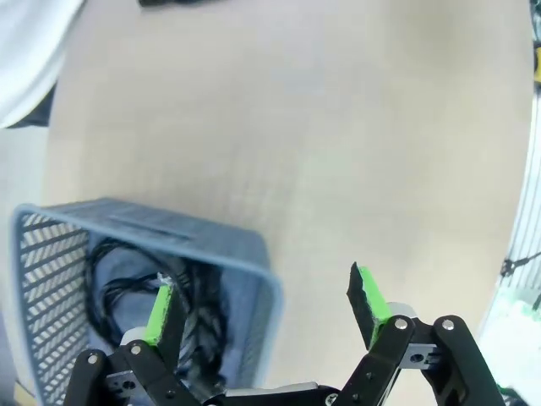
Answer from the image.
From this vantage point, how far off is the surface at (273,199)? I'd estimate 30.7 centimeters.
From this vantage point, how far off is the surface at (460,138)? I'd estimate 29.7 centimeters.
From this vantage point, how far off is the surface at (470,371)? I'd estimate 6.9 centimeters.
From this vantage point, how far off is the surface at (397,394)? I'd estimate 35.1 centimeters.
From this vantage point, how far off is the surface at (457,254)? I'd estimate 31.9 centimeters.
